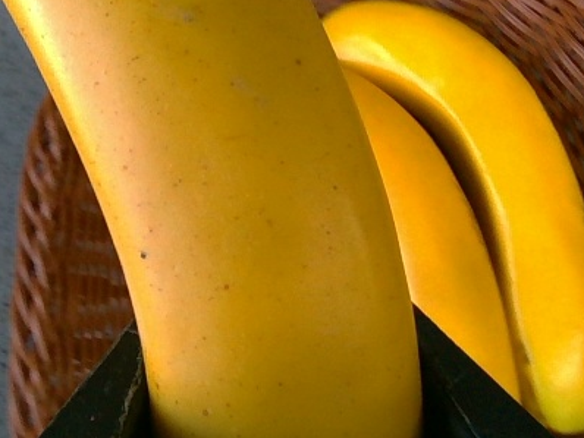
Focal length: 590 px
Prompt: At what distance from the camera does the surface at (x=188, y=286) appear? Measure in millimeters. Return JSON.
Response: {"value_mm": 70}

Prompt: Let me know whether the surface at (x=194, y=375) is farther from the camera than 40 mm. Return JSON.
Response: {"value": true}

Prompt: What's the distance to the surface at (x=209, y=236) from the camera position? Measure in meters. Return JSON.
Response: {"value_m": 0.069}

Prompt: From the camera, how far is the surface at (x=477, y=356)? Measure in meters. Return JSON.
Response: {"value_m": 0.190}

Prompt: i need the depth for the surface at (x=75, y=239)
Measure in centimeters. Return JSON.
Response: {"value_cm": 22.1}

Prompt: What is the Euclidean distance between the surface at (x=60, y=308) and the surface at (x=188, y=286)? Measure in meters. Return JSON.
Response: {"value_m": 0.158}

